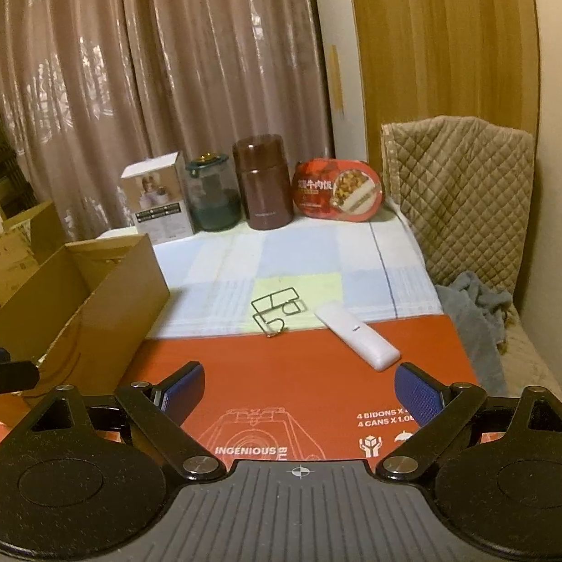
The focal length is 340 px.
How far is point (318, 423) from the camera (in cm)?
35.2
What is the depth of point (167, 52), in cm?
120.3
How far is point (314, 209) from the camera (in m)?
0.74
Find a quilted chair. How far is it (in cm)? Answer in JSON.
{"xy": [461, 193], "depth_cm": 74.3}
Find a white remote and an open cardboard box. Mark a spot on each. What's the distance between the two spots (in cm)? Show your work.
White remote: pixel (358, 337), depth ≈ 42.9 cm
Open cardboard box: pixel (87, 307), depth ≈ 36.9 cm
Offset across the image ≈ 34.5 cm
Depth offset = 42.9 − 36.9 = 6.0 cm
Straight-line distance = √(offset across the image² + depth offset²) = √(34.5² + 6.0²) = 35.0 cm
